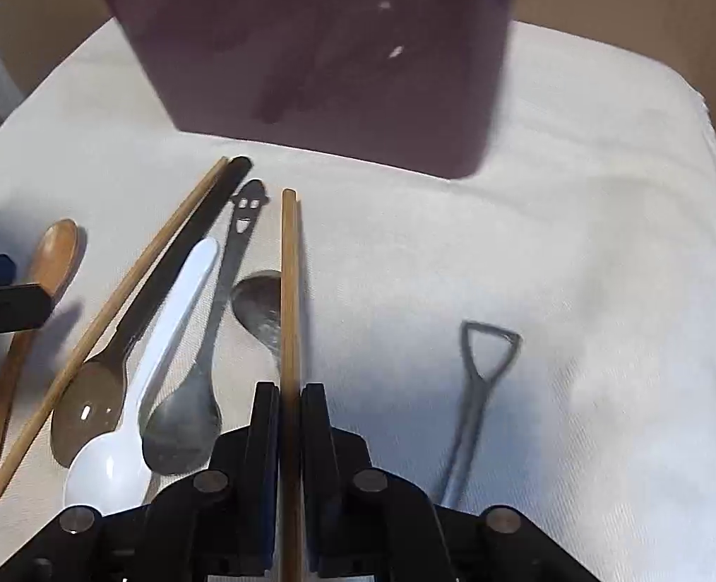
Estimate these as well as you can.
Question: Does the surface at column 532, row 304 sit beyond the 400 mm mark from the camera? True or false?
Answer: false

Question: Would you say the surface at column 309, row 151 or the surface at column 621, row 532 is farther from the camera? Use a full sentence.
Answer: Depth comparison of the surface at column 309, row 151 and the surface at column 621, row 532: the farther is the surface at column 309, row 151.

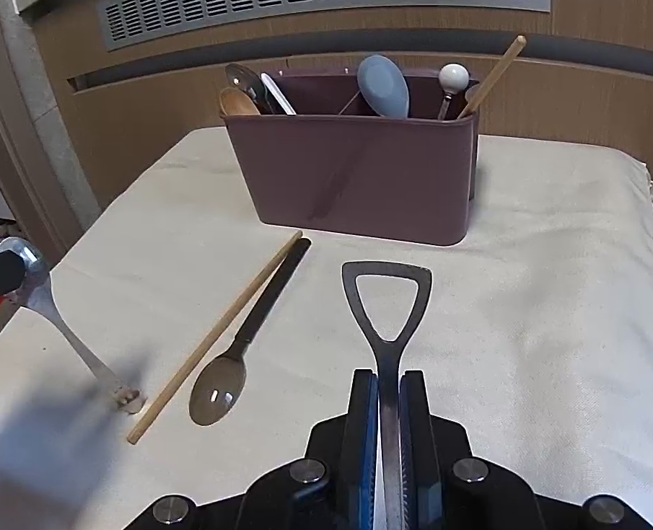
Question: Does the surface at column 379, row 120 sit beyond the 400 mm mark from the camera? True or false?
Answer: false

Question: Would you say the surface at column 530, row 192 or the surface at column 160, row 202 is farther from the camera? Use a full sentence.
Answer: Depth comparison of the surface at column 530, row 192 and the surface at column 160, row 202: the farther is the surface at column 160, row 202.

